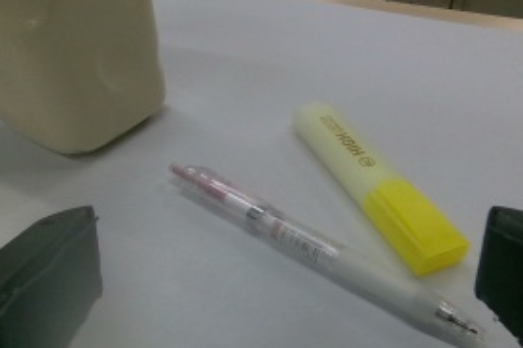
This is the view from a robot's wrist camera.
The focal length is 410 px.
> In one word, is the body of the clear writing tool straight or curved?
Straight
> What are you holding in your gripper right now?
Nothing
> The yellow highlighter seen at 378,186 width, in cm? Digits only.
2.3
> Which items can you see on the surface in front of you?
A pen, a highlighter and a beige object
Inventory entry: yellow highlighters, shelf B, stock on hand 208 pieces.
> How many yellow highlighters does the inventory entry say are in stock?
The entry lists 208 pieces in stock.
